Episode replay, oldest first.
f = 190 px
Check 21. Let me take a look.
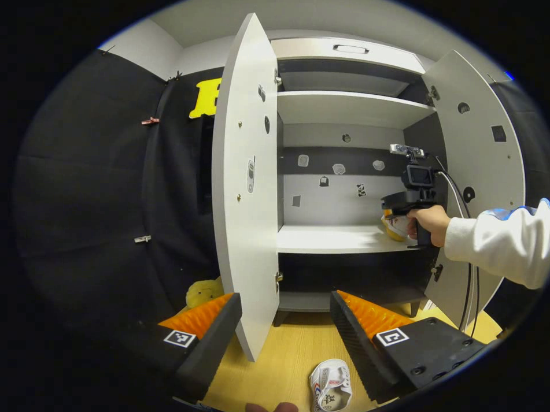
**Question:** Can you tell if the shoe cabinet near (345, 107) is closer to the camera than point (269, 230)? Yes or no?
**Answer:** No.

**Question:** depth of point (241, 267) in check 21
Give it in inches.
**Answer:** Approximately 8.7 in.

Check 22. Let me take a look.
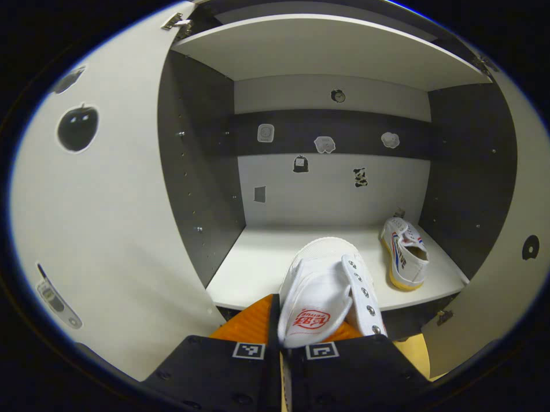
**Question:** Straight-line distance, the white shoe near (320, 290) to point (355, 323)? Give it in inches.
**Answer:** Approximately 1.7 in.

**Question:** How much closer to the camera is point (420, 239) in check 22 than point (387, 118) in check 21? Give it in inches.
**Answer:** 7.8 in.

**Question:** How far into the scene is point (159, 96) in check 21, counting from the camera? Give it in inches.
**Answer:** Approximately 31.3 in.

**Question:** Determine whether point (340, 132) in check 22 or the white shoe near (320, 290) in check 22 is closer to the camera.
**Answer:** The white shoe near (320, 290) in check 22.

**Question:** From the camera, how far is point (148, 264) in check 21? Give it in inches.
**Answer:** Approximately 30.0 in.

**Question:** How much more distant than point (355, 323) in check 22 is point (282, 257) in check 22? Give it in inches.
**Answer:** Approximately 11.2 in.

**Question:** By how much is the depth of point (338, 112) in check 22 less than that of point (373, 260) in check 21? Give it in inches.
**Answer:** 11.6 in.

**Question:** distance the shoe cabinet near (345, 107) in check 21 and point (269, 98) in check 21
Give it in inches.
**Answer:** Approximately 10.7 in.

